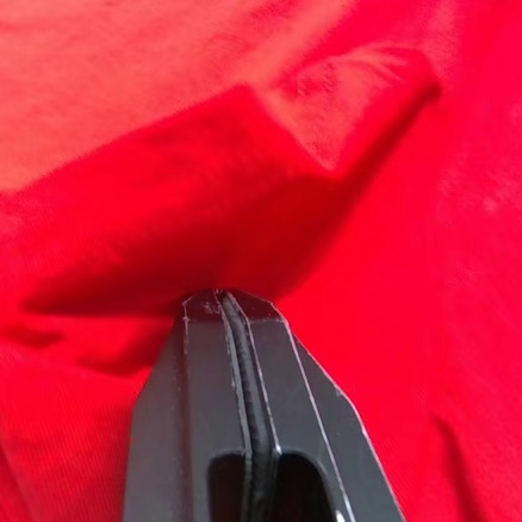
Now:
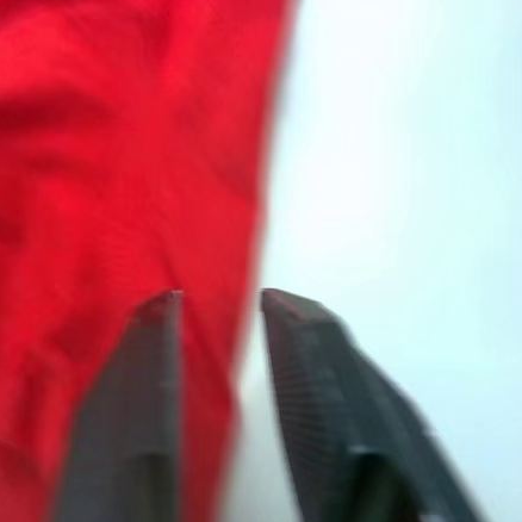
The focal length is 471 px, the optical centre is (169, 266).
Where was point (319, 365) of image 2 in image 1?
on the gripper
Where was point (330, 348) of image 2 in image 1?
on the gripper
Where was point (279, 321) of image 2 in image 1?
on the gripper
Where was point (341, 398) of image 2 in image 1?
on the gripper
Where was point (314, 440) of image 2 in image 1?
on the gripper
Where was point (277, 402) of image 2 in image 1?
on the gripper
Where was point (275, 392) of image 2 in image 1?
on the gripper
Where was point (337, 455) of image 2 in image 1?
on the gripper
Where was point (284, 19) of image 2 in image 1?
out of view
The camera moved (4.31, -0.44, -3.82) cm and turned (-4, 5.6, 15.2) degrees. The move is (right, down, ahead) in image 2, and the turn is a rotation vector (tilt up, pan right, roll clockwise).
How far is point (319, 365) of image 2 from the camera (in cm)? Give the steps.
In image 1: it moves with the camera, so can't triangulate
Estimated depth: about 6.9 cm
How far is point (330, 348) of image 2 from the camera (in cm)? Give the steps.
In image 1: it moves with the camera, so can't triangulate
Estimated depth: about 7.2 cm
